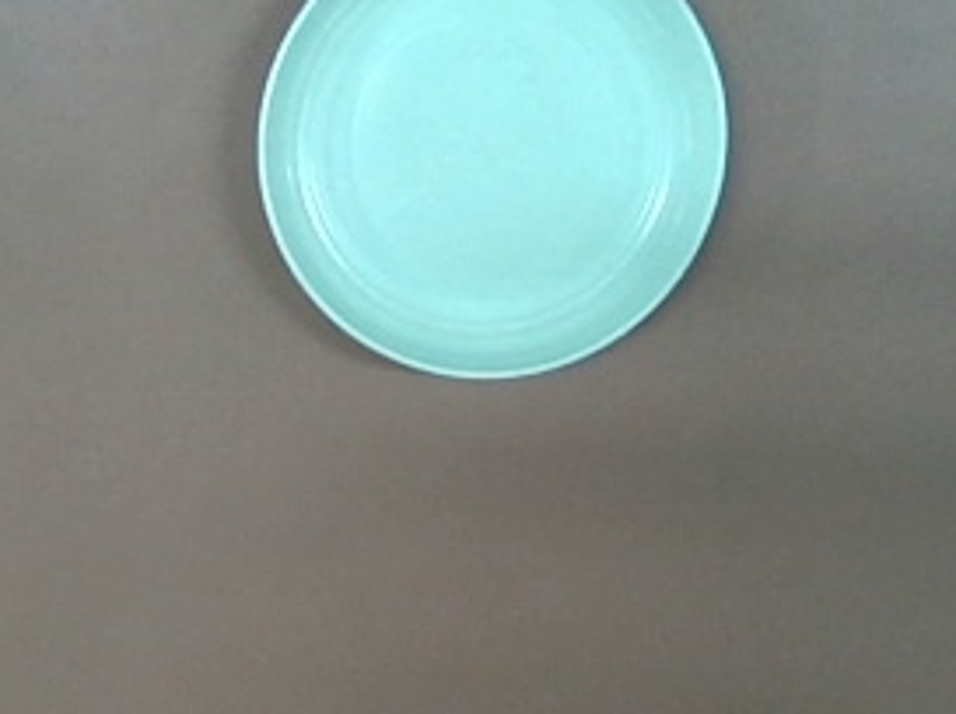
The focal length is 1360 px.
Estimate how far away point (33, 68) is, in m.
0.595
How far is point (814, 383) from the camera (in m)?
0.622
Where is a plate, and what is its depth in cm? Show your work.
Location: (492, 145)
Edges: (257, 143), (726, 143)
Size in pixels = 726 - 257 = 469 px
Physical size ≈ 19.9 cm
Depth = focal length * physical size / size in pixels = 1360 * 19.9 / 469 = 57.7 cm
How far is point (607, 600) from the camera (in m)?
0.648
